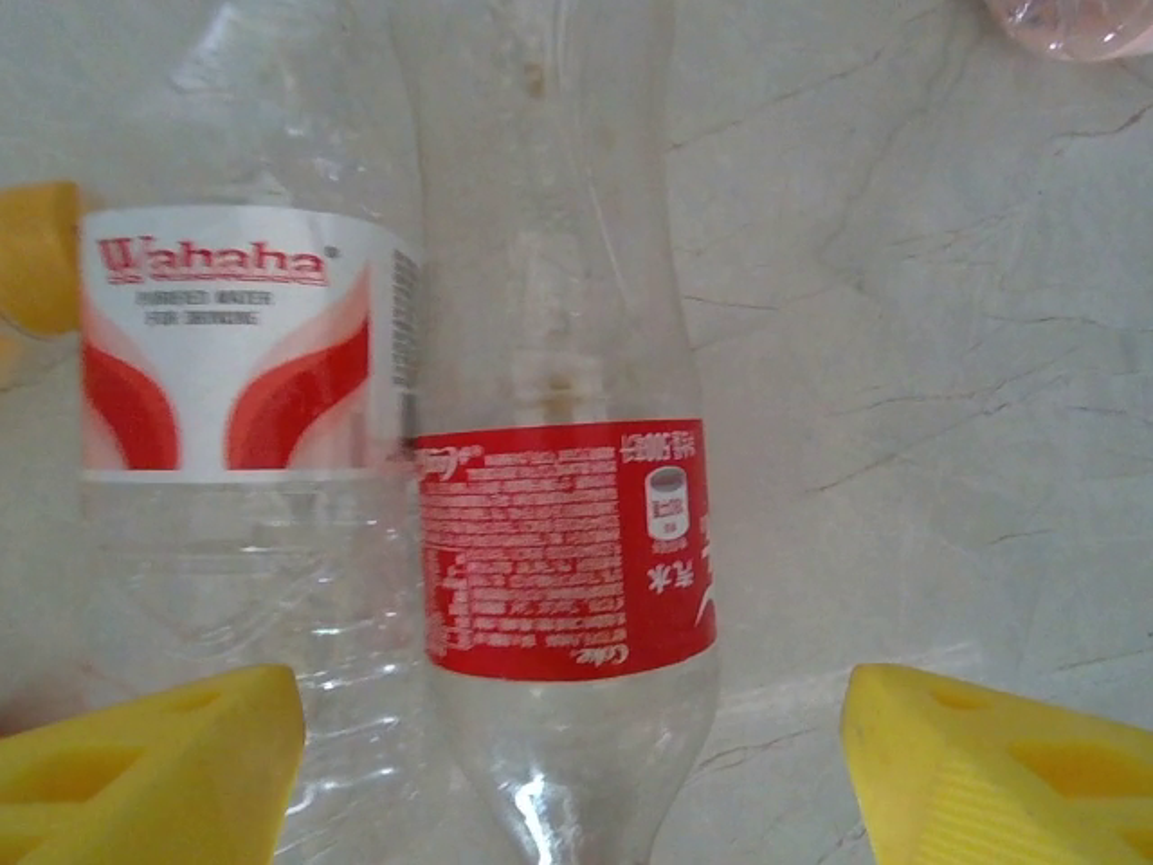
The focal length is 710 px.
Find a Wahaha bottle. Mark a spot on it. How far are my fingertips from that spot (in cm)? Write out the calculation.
Where the fingertips would meet: at (572, 702), depth ≈ 9.3 cm
Wahaha bottle: at (235, 361), depth ≈ 12.2 cm
Forward = object depth − fingertip depth = 12.2 − 9.3 = 2.9 cm
Right of the fingertips ≈ -5.8 cm
Down from the fingertips ≈ -4.8 cm
Straight-line distance = √(forward² + right² + down²) = √(2.9² + (-5.8)² + (-4.8)²) = 8.1 cm
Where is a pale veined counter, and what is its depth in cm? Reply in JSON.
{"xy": [937, 361], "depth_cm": 18.9}
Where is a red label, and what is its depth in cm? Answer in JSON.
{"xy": [562, 541], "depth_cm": 12.5}
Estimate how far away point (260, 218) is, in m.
0.12
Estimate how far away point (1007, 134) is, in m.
0.19
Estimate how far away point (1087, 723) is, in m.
0.07
